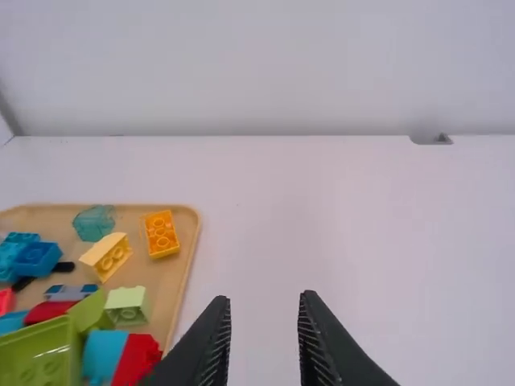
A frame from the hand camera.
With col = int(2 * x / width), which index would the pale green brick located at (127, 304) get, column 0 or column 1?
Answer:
column 0
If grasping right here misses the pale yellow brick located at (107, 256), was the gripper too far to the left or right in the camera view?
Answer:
right
